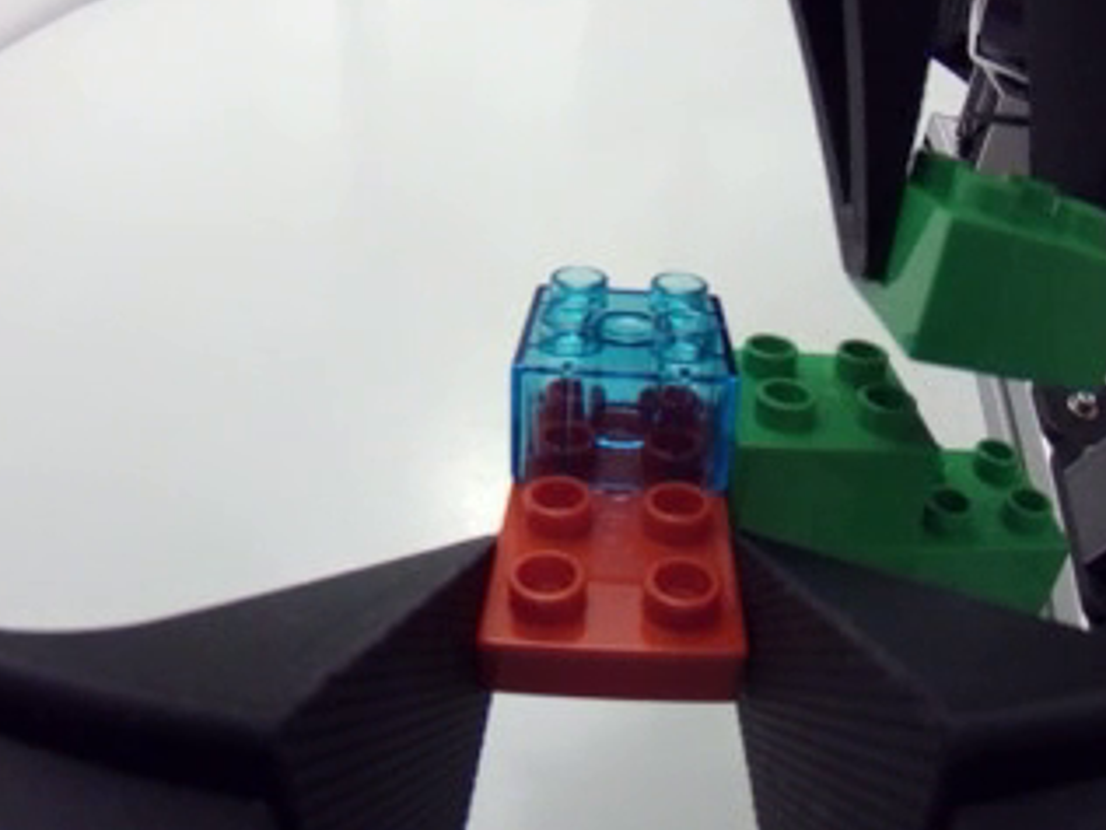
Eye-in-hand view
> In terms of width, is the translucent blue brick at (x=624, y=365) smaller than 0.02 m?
No.
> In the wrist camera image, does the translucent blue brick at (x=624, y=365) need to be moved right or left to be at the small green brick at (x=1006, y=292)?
Right.
